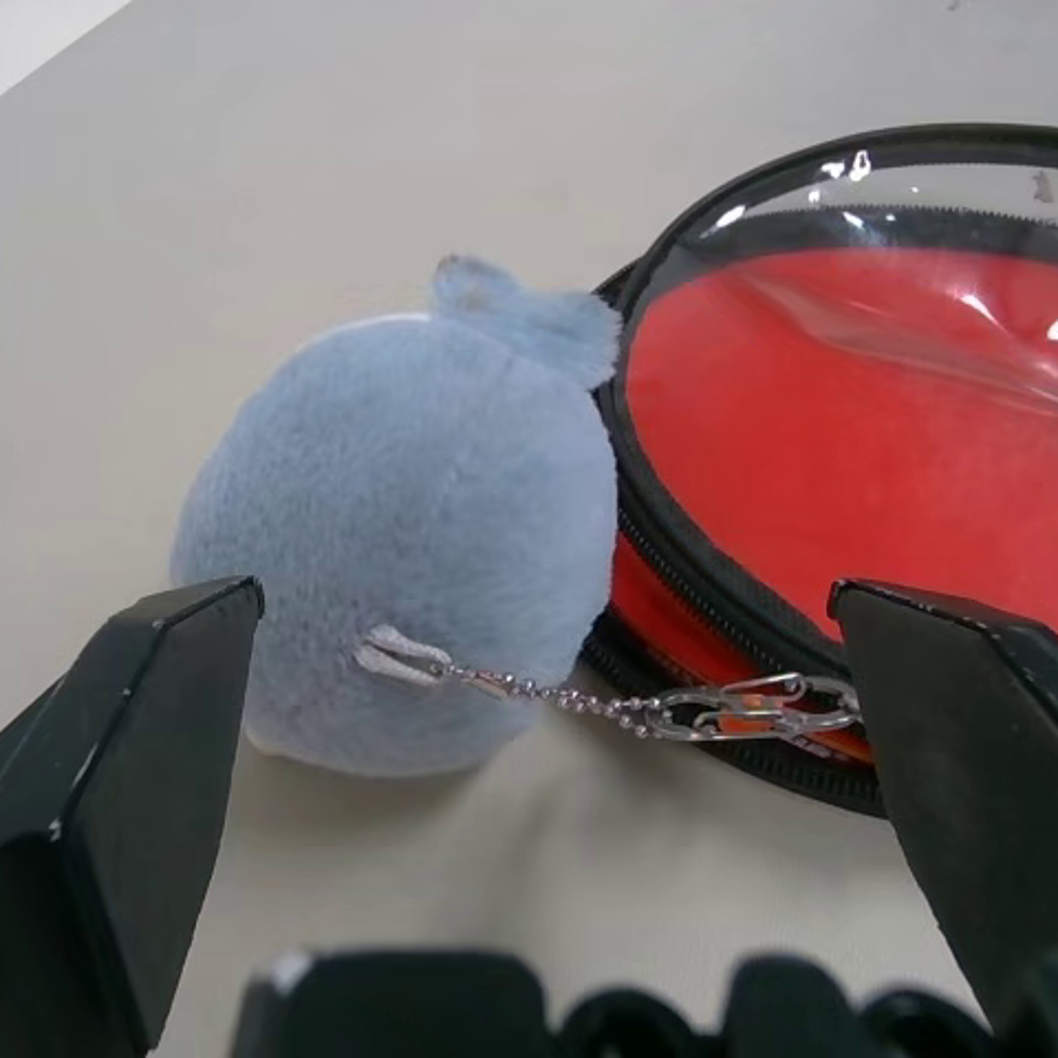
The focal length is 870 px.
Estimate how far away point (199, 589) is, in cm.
9.6
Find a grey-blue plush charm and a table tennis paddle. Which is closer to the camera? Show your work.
Grey-blue plush charm: pixel (402, 574), depth ≈ 12.6 cm
Table tennis paddle: pixel (964, 419), depth ≈ 18.9 cm
Compare the depths: 12.6 < 18.9
Closer to the camera: grey-blue plush charm
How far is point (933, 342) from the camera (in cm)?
20.0
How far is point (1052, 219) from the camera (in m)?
0.221
